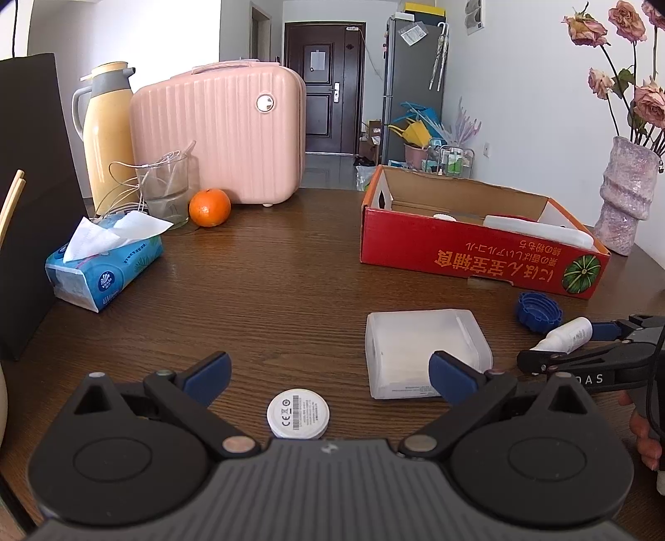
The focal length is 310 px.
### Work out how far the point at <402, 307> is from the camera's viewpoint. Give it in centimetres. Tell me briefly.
Along the camera's viewing axis, the point at <402, 307> is 29.7 centimetres out.

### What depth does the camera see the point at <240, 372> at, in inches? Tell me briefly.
In camera coordinates, the point at <240, 372> has a depth of 8.8 inches.

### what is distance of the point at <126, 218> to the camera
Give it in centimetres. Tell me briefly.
The z-distance from the camera to the point at <126, 218> is 32.5 centimetres.

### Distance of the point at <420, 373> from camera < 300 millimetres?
Yes.

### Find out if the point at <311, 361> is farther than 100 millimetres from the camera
Yes.

